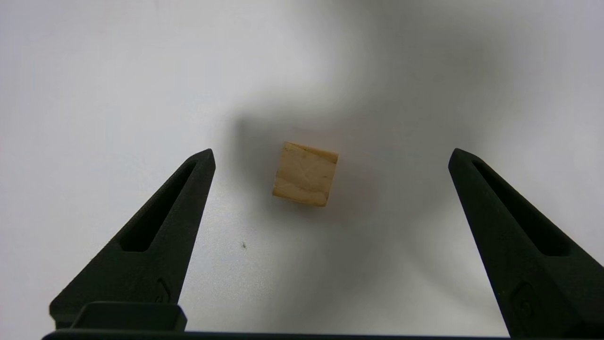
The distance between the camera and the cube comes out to 5.4 inches.
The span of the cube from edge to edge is 1.0 inches.
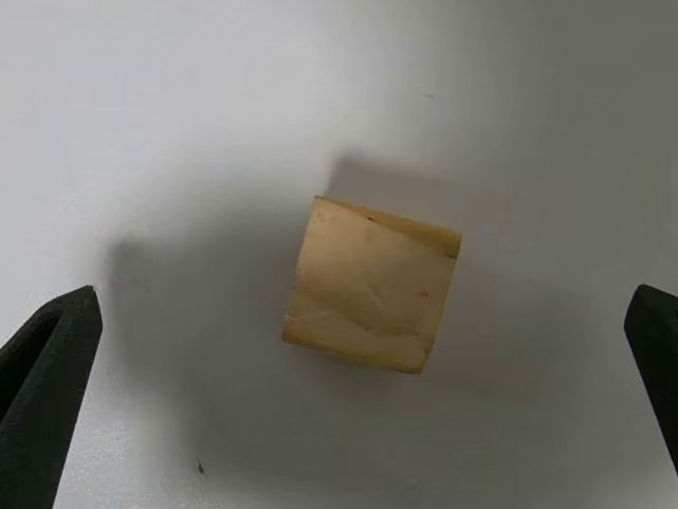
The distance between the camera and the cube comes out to 4.5 inches.
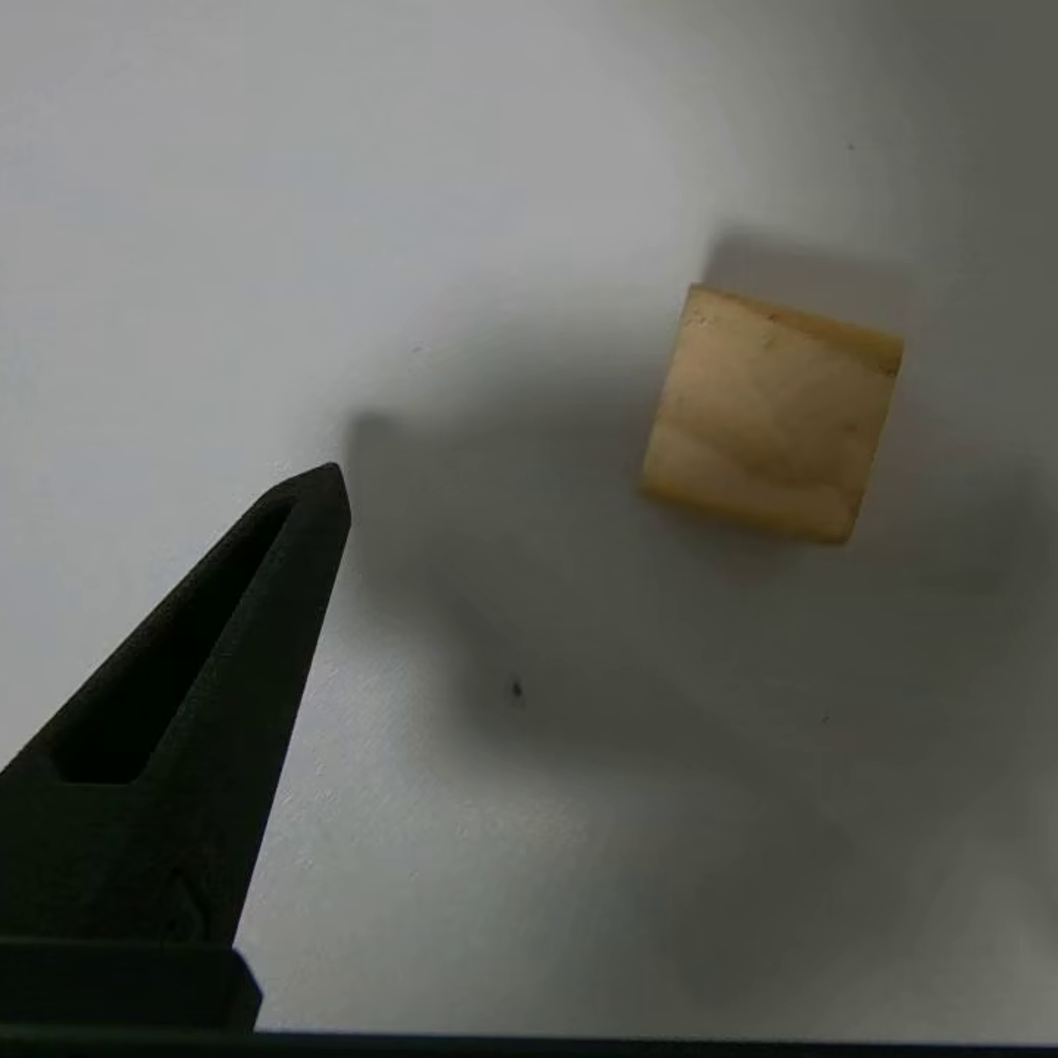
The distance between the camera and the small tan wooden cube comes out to 4.3 inches.
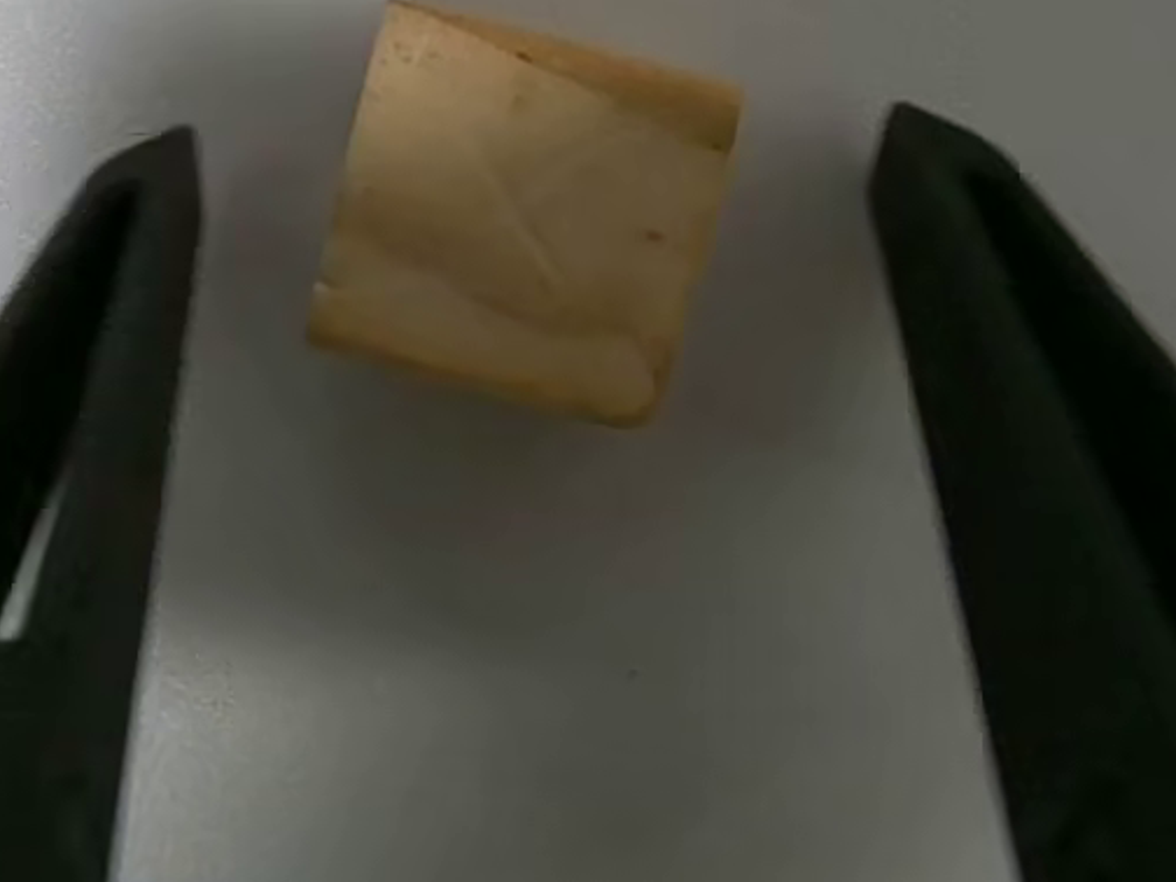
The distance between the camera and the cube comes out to 4.1 inches.
